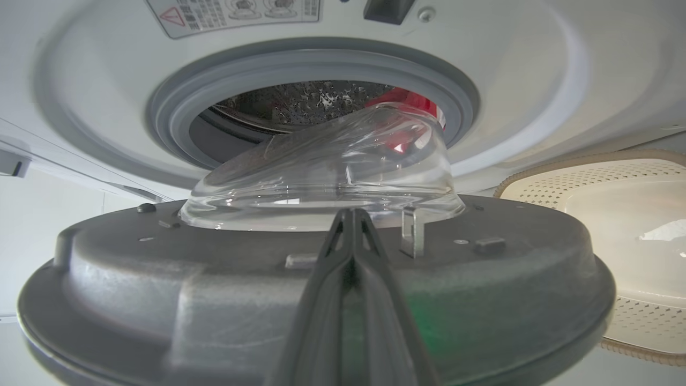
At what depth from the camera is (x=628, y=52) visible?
137 mm

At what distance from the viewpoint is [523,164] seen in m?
0.357

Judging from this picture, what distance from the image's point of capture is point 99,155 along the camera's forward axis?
0.792 feet

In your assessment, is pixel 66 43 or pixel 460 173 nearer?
pixel 66 43

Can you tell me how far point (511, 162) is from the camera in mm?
343

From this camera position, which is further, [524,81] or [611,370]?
[611,370]

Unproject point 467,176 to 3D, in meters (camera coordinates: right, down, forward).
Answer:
(0.192, -0.057, 0.409)

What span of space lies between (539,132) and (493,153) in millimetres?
72

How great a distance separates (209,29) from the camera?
0.143 metres

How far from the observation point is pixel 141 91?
0.187 metres

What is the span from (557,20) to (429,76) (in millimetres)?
76

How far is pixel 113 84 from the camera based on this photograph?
17.5 centimetres

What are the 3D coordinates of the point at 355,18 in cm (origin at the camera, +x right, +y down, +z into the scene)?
(0.6, -10.6, 14.2)

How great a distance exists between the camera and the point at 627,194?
0.365 m

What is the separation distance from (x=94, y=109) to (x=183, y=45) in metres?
0.106

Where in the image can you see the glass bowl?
[321,176]

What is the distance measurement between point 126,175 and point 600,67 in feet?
1.396

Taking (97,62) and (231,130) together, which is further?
(231,130)
